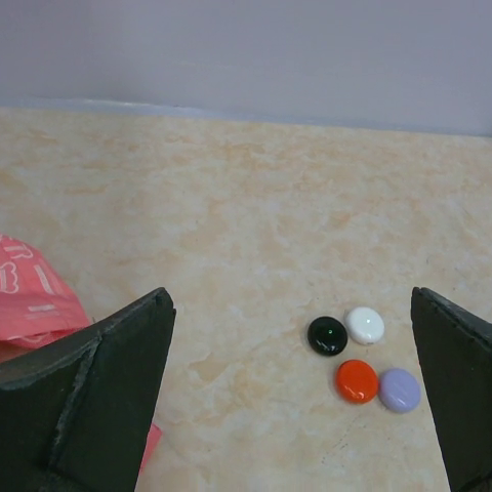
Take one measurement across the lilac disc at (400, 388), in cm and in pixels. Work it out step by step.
Actual size ≈ 4.7 cm
Endpoints: (400, 369), (400, 412)
Size in pixels = 412 - 369 = 43 px
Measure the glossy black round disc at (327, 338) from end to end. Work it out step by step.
Actual size ≈ 4.5 cm
Endpoints: (327, 317), (327, 355)
Size in pixels = 355 - 317 = 38 px
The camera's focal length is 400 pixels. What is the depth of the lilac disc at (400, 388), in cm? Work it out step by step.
Distance = focal length · actual size / size in pixels = 400 · 4.7 / 43 = 43.7 cm
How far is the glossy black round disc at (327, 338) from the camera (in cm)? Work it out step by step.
Distance = focal length · actual size / size in pixels = 400 · 4.5 / 38 = 47.4 cm
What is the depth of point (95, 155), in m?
0.590
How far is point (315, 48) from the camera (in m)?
0.681
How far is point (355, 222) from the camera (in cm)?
63.6
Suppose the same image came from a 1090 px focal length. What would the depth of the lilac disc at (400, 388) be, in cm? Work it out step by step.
Distance = focal length · actual size / size in pixels = 1090 · 4.7 / 43 = 119.1 cm
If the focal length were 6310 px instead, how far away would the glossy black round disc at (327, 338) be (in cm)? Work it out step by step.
Distance = focal length · actual size / size in pixels = 6310 · 4.5 / 38 = 747.2 cm
